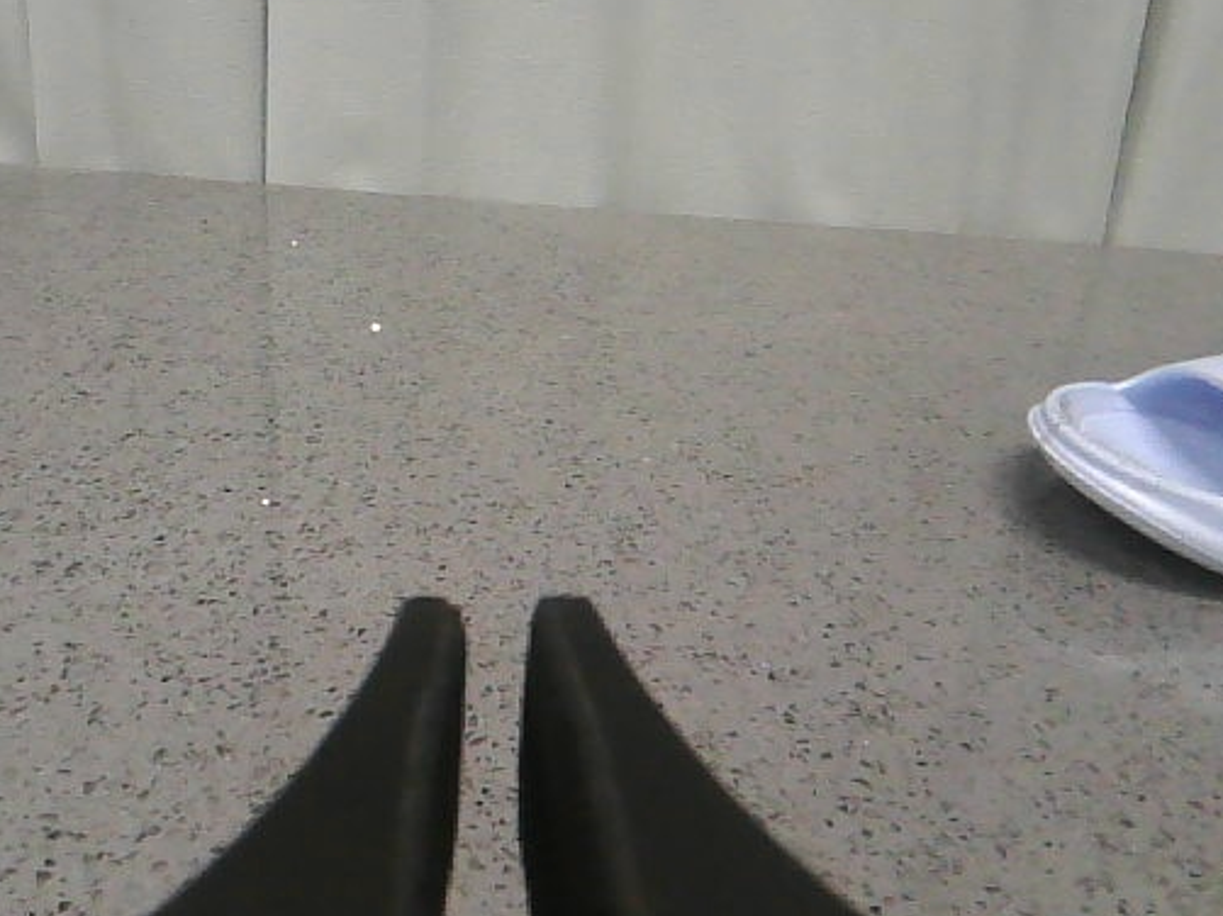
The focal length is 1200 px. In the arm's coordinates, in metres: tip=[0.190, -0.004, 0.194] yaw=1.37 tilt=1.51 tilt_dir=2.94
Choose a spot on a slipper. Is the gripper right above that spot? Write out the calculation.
Slipper: pixel (1168, 449)
Spot straight below the gripper: below the picture
Error right in the picture: about 0.198 m
Error up in the picture: about 0.209 m
Picture right, in the arm's axes = (cos(yaw), sin(yaw)) = (cos(1.37), sin(1.37)) = (0.199, 0.980)
Picture up, in the arm's axes = (-sin(yaw), cos(yaw)) = (-0.980, 0.199)
Move = error right * picture right + error up * picture up = 0.198 * (0.199, 0.980) + 0.209 * (-0.980, 0.199) = (-0.165, 0.236) m
Target = tip + move = (0.190, -0.004) + (-0.165, 0.236) = (0.025, 0.232) m
Distance to move = sqrt((-0.165)^2 + 0.236^2) = 0.288 m
Lined up (within 0.02 m)? 0.288 >= 0.02, so no
